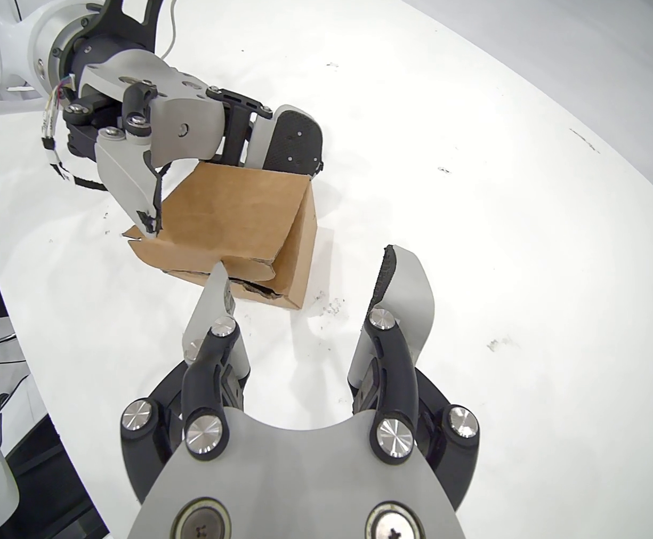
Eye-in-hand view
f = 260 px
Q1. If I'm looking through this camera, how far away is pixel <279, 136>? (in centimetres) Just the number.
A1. 16.6

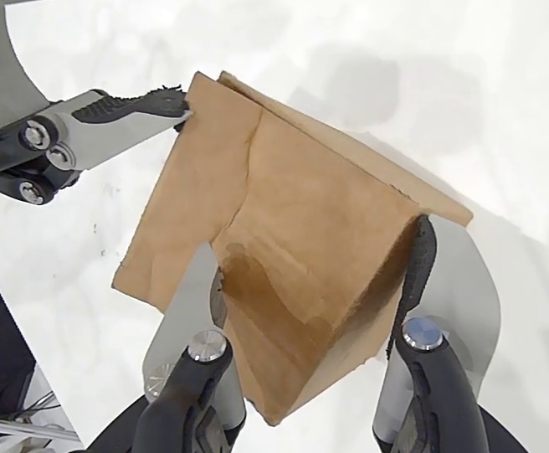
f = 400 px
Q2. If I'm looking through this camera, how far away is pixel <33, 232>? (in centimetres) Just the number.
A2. 39.0

